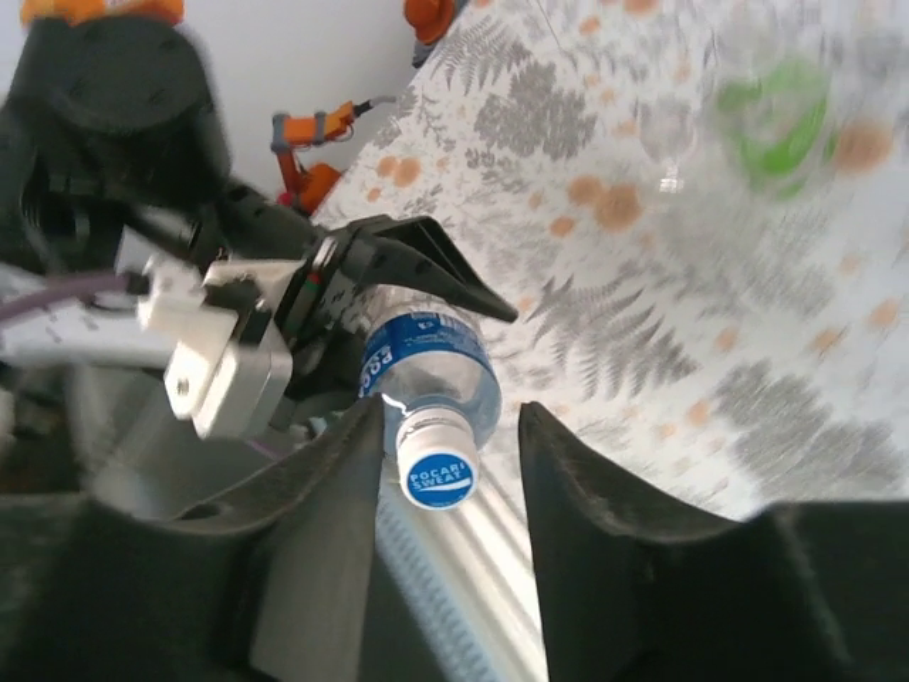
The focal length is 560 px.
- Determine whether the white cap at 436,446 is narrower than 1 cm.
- No
